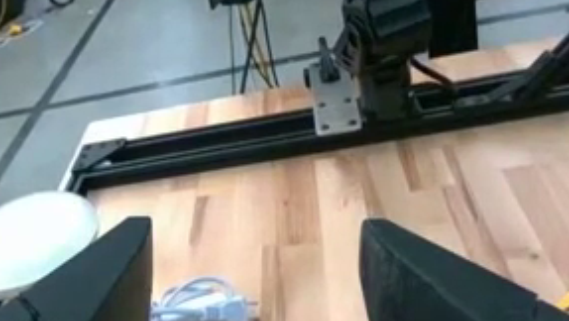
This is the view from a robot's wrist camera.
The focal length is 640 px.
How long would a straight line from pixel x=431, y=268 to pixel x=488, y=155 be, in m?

0.608

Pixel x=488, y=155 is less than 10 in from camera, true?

No.

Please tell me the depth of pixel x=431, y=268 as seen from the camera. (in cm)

8.9

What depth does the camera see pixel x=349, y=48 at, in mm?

693

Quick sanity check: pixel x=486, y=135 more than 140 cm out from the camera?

No.

